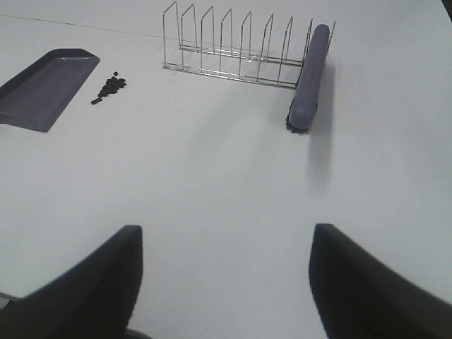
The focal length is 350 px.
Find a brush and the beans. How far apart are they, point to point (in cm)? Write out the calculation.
Brush: at (308, 74), depth ~ 49.8 cm
Beans: at (110, 87), depth ~ 61.8 cm
Difference in the image plane ~ 31.8 cm
Depth difference = 61.8 - 49.8 = 12.0 cm
Straight-line distance = sqrt(difference in the image plane**2 + depth difference**2) = sqrt(31.8**2 + 12.0**2) = 34.0 cm
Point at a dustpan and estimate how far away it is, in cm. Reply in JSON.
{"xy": [46, 86], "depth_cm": 61.3}
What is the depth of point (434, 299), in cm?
7.6
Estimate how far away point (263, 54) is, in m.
0.72
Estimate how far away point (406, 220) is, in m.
0.44
